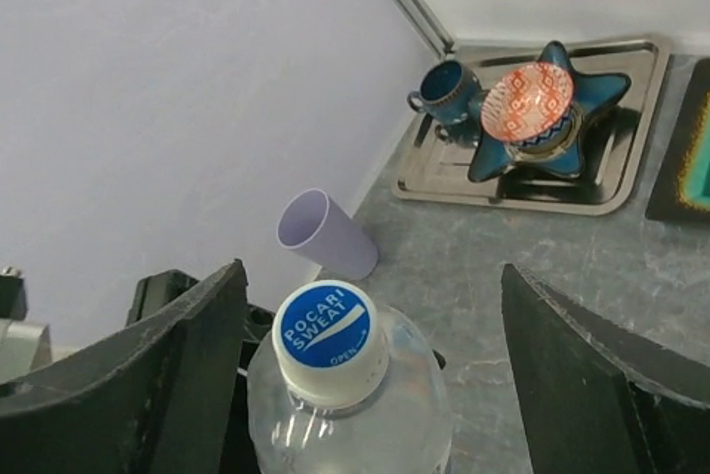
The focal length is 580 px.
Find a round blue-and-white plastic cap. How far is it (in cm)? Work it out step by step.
Location: (330, 342)
Endpoints: (309, 285), (351, 405)
Apparent size = √((351 − 309)² + (405 − 285)²) = 127 px
True size ≈ 3.5 cm
Depth = focal length × true size / apparent size = 580 × 3.5 / 127 = 16.0 cm
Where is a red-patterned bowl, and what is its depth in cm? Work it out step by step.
Location: (527, 102)
Endpoints: (493, 137), (561, 68)
Apparent size = √((561 − 493)² + (137 − 68)²) = 97 px
True size ≈ 11.6 cm
Depth = focal length × true size / apparent size = 580 × 11.6 / 97 = 69.4 cm
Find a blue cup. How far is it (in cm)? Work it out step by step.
Location: (445, 92)
Endpoints: (432, 116), (460, 64)
Apparent size = √((460 − 432)² + (116 − 64)²) = 59 px
True size ≈ 8.3 cm
Depth = focal length × true size / apparent size = 580 × 8.3 / 59 = 81.6 cm
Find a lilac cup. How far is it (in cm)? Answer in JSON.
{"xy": [317, 231], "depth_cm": 70.5}
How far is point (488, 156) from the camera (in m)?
0.739
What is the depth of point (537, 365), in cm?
11.4
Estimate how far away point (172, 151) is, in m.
0.751
